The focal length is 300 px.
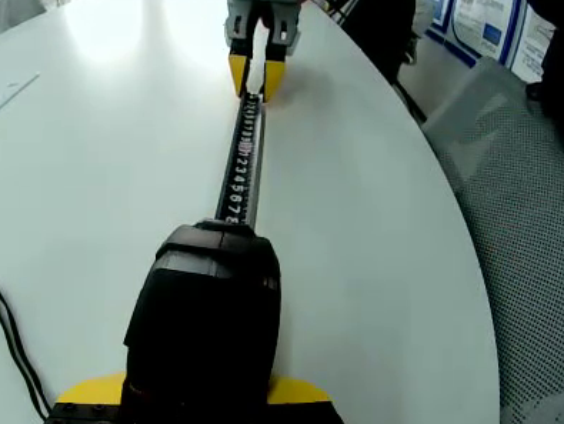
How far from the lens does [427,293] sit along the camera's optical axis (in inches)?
8.05

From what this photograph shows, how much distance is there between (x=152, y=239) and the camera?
18.6cm

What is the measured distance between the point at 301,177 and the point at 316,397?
19.0 centimetres

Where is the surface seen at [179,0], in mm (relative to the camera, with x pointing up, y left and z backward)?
(694, 282, -769)

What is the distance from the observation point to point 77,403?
6.5 centimetres

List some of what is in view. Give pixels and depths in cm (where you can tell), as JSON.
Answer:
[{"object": "mesh chair", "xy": [553, 296]}, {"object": "case", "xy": [203, 329], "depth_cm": 7.2}]

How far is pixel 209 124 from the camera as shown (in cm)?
28.4

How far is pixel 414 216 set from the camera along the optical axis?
0.840ft

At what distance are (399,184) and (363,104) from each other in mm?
154

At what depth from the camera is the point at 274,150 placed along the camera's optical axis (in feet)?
0.897

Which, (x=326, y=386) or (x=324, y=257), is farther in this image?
(x=324, y=257)

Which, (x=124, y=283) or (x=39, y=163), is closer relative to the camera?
(x=124, y=283)

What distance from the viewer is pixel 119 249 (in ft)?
0.576

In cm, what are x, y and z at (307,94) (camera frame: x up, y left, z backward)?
(14.8, -3.8, -36.8)

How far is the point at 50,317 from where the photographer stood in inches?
5.22

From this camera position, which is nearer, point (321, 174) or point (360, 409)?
point (360, 409)

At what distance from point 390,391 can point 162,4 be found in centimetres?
100.5

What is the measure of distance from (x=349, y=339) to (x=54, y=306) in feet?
0.595
